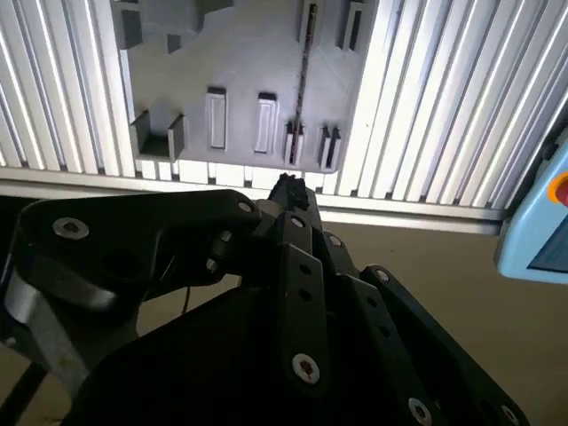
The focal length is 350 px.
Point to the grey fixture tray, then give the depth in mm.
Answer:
(239, 52), 306 mm

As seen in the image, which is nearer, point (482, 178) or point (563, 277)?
point (482, 178)

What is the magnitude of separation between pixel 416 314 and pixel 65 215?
9.4 cm

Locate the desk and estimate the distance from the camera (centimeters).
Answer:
(445, 90), 33.1 centimeters

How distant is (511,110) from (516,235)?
13.2cm

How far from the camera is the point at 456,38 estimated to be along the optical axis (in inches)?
12.10

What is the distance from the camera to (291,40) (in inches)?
11.84

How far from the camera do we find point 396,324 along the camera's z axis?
103 mm

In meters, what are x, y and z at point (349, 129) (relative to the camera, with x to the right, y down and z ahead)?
(0.066, -0.082, 0.347)

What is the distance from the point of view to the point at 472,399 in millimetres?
77

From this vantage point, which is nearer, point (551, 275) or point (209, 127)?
point (209, 127)

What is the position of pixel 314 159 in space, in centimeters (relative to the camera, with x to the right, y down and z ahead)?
(3.2, -5.4, 36.0)

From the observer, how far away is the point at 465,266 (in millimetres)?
1363

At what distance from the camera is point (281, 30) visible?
297 millimetres

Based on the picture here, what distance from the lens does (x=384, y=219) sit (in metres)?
0.413

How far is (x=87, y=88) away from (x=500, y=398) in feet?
1.256

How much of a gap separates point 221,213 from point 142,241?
28 mm

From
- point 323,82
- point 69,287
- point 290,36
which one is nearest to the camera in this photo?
point 69,287

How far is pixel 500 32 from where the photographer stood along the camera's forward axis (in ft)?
0.995
